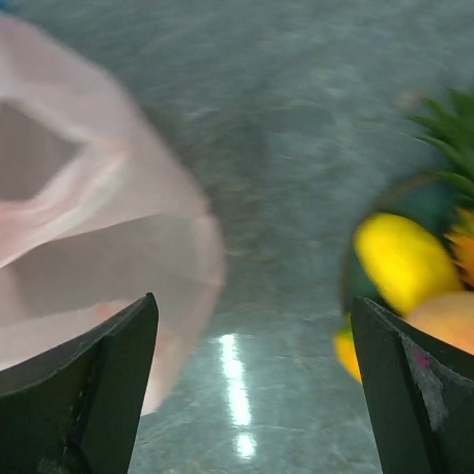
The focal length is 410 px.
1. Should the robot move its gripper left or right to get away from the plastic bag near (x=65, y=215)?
right
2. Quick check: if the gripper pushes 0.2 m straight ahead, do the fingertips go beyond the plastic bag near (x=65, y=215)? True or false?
true
